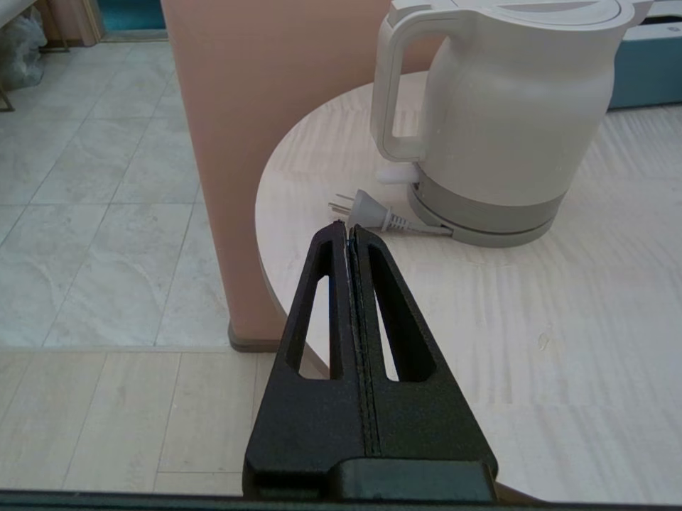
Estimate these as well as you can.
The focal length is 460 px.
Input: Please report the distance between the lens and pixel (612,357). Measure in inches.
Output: Depth: 14.0 in.
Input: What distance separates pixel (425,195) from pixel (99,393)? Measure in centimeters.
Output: It comes to 102.8 cm.
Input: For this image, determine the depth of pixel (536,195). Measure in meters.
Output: 0.399 m.
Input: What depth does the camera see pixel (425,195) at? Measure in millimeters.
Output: 433 mm, roughly.
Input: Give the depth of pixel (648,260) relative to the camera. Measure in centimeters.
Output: Close to 43.2 cm.
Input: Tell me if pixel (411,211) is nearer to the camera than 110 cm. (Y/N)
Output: Y
